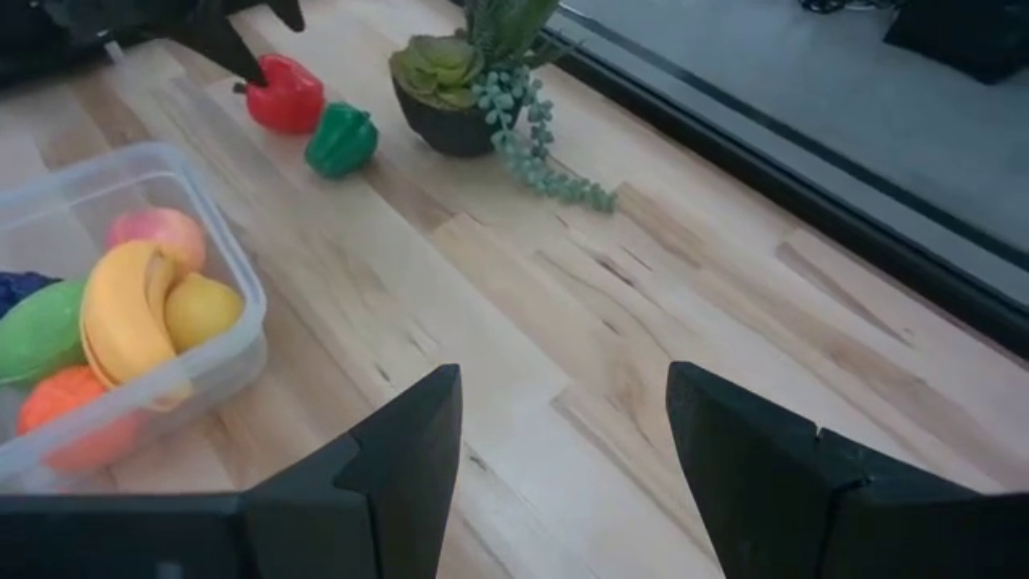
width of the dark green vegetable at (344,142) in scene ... 4.1 cm.
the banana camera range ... 25.3 cm.
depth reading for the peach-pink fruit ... 30.9 cm.
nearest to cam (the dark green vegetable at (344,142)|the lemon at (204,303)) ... The lemon.
